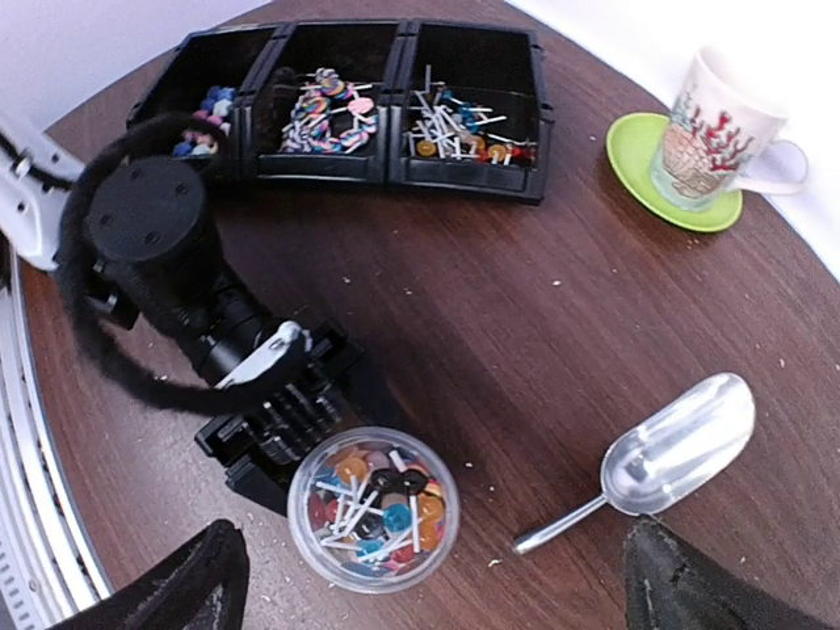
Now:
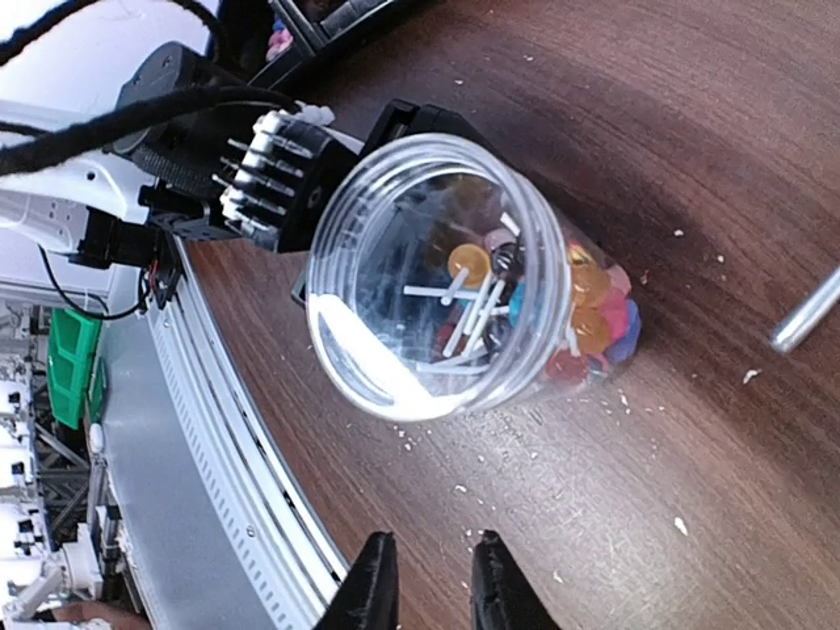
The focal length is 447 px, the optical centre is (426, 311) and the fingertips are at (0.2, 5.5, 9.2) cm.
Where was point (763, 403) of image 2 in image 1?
[499, 580]
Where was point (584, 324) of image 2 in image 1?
[427, 535]
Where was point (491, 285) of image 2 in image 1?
[368, 490]
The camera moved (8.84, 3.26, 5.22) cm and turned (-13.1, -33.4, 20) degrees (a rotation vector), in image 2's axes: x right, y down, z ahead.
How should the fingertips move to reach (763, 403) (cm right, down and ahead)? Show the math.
In image 1: (499, 580)
Lens distortion: too large to triangulate
Depth ≈ 13.9 cm
Right of the camera ≈ 13.3 cm
Down from the camera ≈ 3.6 cm
Offset = (right, down, depth) - fingertips = (13.3, 3.6, 13.9) - (0.2, 5.5, 9.2) = (13.1, -1.9, 4.7) cm
Is that point where the fingertips would close? no
